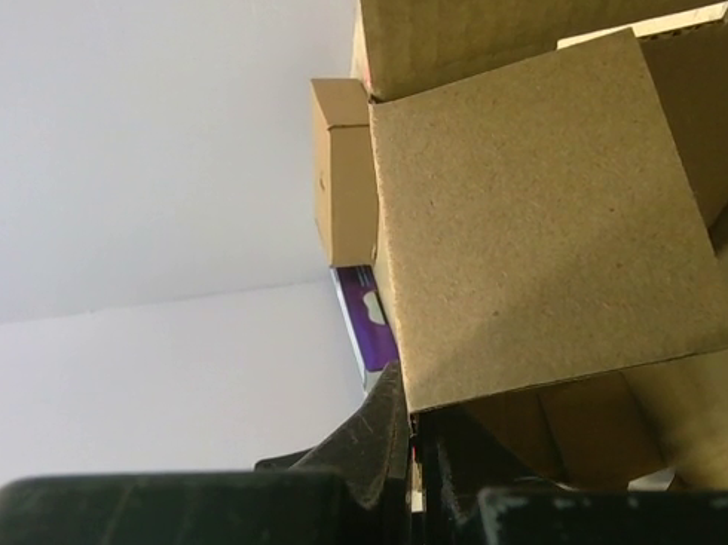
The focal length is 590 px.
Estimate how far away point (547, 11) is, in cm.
10.4
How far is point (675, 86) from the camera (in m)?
0.137
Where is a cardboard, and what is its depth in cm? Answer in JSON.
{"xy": [345, 181], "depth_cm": 58.2}
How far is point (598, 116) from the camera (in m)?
0.108
